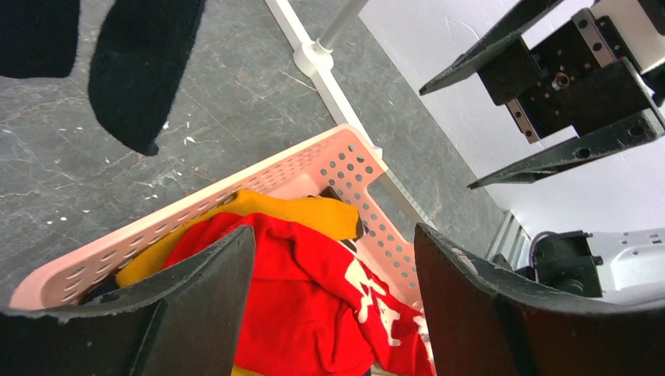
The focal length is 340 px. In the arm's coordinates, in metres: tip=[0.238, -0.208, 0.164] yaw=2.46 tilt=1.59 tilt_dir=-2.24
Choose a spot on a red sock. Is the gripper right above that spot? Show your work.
Red sock: pixel (306, 305)
Where the gripper would land: (207, 328)
Error right in the picture ≈ 0.049 m
Error up in the picture ≈ 0.010 m
Picture right, in the arm's axes = (cos(yaw), sin(yaw)) = (cos(2.46), sin(2.46)) = (-0.777, 0.630)
Picture up, in the arm's axes = (-sin(yaw), cos(yaw)) = (-0.630, -0.777)
Move = error right × picture right + error up × picture up = 0.049 × (-0.777, 0.630) + 0.010 × (-0.630, -0.777) = (-0.044, 0.023) m
New position = tip + move = (0.238, -0.208) + (-0.044, 0.023) = (0.194, -0.185) m
Length of the move = √((-0.044)² + 0.023²) = 0.050 m
Lined up (within 0.02 m)? 0.050 ≥ 0.02, so no
